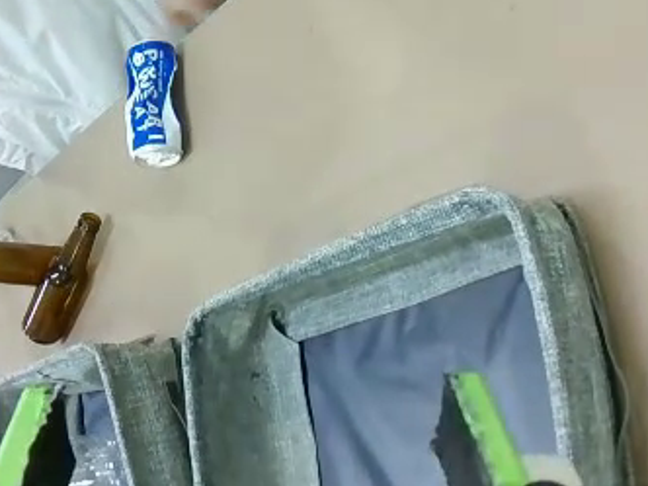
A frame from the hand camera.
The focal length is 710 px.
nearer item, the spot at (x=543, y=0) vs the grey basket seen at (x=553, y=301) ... The grey basket seen at (x=553, y=301).
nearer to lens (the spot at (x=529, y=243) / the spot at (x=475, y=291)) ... The spot at (x=529, y=243).
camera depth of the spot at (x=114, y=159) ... 0.802 metres.
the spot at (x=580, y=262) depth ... 0.366 metres.
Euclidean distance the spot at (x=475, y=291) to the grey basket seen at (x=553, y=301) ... 0.106 metres.
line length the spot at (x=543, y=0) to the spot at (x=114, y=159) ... 0.551 metres.
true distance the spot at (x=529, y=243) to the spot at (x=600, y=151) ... 0.099 metres.
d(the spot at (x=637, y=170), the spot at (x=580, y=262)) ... 0.062 metres.
